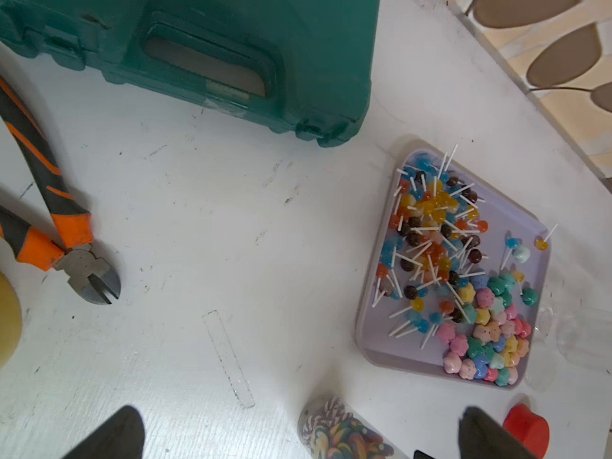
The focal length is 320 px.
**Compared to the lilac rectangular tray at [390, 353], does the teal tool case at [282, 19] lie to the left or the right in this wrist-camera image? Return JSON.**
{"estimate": "left"}

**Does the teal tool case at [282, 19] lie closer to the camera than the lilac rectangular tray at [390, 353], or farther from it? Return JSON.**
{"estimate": "closer"}

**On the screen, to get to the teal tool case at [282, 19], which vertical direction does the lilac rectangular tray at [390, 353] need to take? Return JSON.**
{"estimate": "up"}

